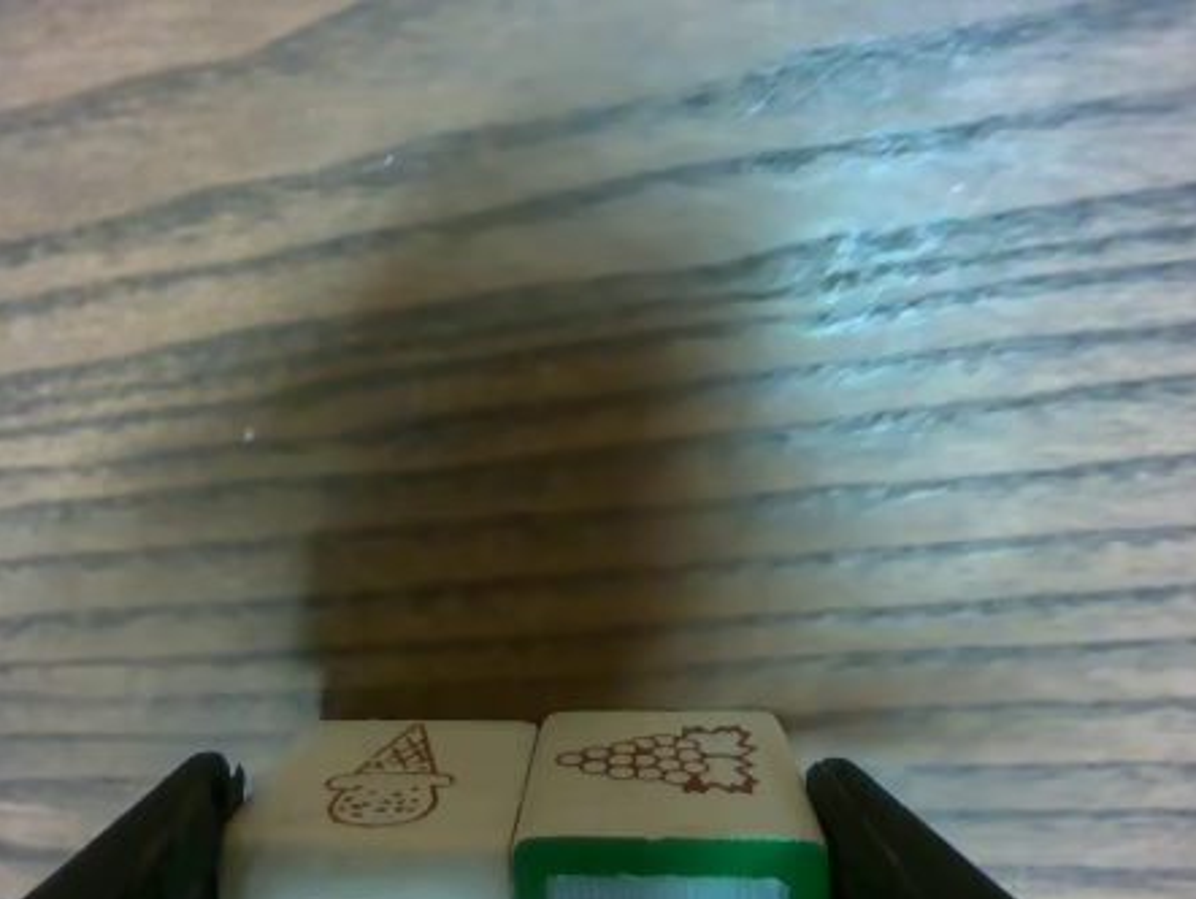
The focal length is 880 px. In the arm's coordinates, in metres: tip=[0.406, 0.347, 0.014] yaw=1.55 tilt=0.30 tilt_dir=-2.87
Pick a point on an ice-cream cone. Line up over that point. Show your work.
Ice-cream cone: pixel (385, 781)
Spot straight below the gripper: (547, 806)
Offset right in the picture ≈ -0.019 m
Offset up in the picture ≈ 0.000 m
Picture right, in the arm's axes = (cos(yaw), sin(yaw)) = (cos(1.55), sin(1.55)) = (0.021, 1.000)
Picture up, in the arm's axes = (-sin(yaw), cos(yaw)) = (-1.000, 0.021)
Move = offset right · picture right + offset up · picture up = -0.019 · (0.021, 1.000) + 0.000 · (-1.000, 0.021) = (0.000, -0.019) m
New position = tip + move = (0.406, 0.347) + (0.000, -0.019) = (0.406, 0.328) m
Distance to move = √(0.000² + (-0.019)²) = 0.019 m
Lined up to begin with (within 0.02 m)? 0.019 < 0.02, so yes
